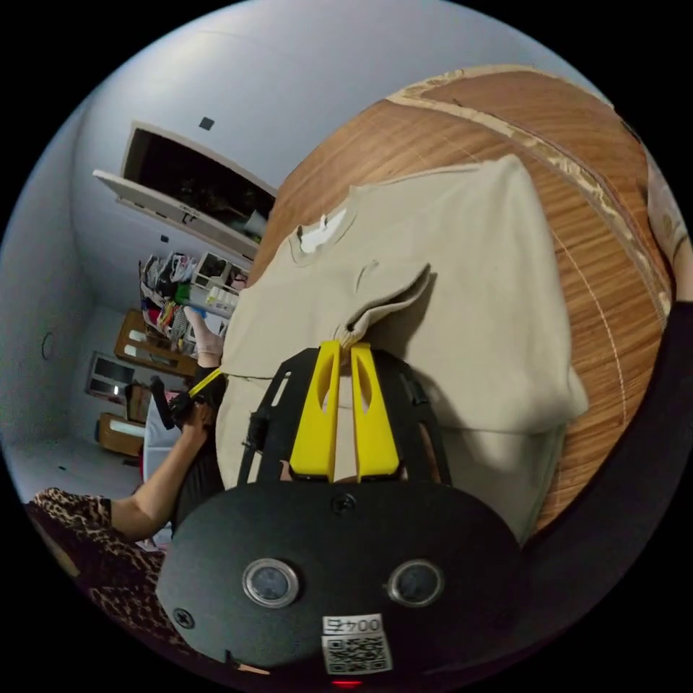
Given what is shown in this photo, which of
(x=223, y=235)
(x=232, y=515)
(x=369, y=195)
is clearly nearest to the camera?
(x=232, y=515)

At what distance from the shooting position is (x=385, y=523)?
4.0 centimetres

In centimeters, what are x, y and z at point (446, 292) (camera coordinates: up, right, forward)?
(5.1, 8.7, 16.1)

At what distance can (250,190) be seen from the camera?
87.60 inches

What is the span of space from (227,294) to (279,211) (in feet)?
5.960

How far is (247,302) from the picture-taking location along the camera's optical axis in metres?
0.502

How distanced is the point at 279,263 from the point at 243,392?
0.319 metres

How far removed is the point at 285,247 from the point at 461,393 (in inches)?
19.21

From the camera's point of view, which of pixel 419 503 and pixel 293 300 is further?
pixel 293 300

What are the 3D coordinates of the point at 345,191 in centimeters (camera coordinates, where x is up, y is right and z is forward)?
(35.9, -0.5, 37.2)

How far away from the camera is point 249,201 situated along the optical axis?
7.712 feet

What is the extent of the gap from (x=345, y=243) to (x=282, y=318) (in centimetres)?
16.8

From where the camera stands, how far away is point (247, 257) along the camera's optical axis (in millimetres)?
2094

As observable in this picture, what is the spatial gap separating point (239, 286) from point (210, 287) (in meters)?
0.361

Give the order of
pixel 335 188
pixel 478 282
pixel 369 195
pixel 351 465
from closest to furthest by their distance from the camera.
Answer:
1. pixel 478 282
2. pixel 351 465
3. pixel 369 195
4. pixel 335 188

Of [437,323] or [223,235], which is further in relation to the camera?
[223,235]

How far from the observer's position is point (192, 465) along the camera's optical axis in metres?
0.421

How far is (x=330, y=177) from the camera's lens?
465 millimetres

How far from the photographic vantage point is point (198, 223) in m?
1.191

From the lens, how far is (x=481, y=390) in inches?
4.73

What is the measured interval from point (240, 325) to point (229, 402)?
0.204 m

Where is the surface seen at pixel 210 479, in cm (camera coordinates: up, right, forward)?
(-35.5, -37.9, 41.0)
